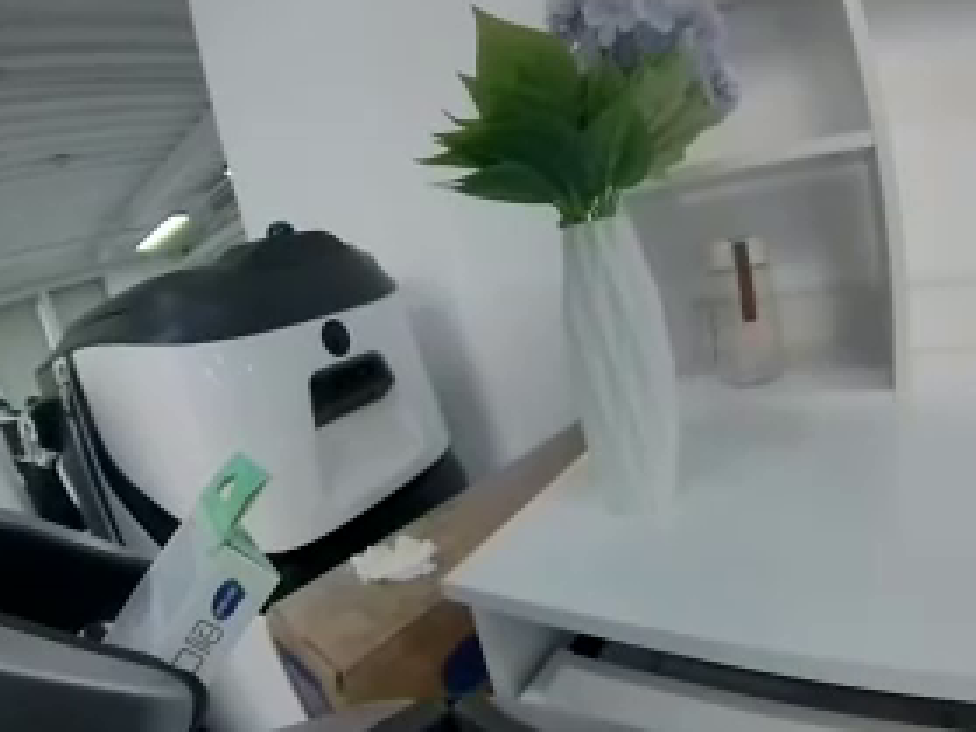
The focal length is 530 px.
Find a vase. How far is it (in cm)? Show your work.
Position in the image: (610, 309)
Edge pixels: (573, 372), (674, 360)
Size in the image = √((674 - 573)² + (372 - 360)²) = 102 px
Physical size ≈ 6.9 cm
Depth = focal length × physical size / size in the image = 530 × 6.9 / 102 = 35.9 cm
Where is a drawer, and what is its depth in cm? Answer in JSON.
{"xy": [743, 726], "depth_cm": 31.8}
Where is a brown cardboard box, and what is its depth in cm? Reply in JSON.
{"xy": [355, 646], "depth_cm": 44.7}
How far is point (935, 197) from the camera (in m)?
0.494
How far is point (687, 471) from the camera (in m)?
0.423
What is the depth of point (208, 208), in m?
4.471
